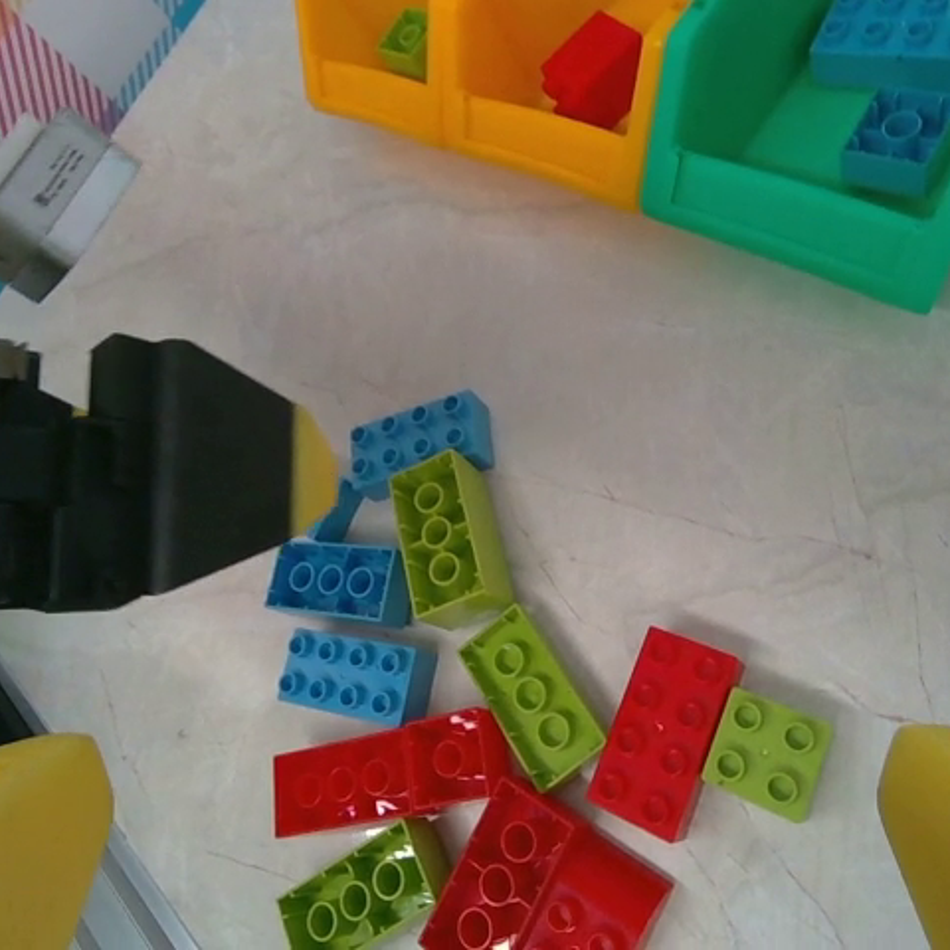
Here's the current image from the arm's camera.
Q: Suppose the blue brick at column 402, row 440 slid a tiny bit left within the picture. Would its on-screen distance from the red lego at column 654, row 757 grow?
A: yes
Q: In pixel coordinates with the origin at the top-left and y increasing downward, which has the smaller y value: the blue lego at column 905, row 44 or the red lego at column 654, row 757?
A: the blue lego
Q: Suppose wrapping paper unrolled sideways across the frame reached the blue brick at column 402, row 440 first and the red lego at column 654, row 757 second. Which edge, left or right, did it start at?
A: left
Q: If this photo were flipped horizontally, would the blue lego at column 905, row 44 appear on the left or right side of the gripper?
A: left
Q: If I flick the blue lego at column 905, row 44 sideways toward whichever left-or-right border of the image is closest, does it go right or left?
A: right
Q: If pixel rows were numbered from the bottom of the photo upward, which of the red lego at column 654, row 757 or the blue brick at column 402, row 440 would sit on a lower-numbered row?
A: the red lego
